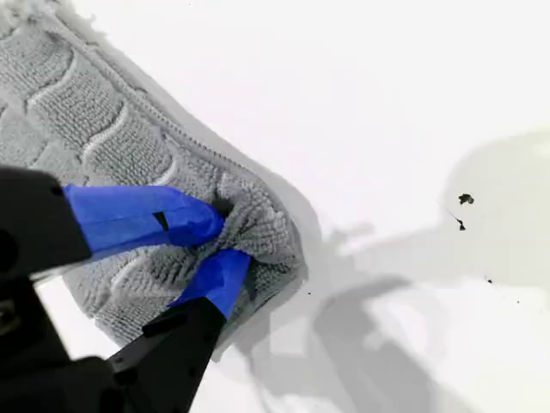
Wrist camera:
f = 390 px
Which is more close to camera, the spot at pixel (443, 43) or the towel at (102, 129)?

spot at pixel (443, 43)

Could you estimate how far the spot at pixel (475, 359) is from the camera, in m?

0.148

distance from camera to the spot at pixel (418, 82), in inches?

4.9

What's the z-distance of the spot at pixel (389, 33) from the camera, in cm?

12.3

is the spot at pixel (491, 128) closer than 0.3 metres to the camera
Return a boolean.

True

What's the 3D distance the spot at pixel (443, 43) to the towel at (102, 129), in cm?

12.3

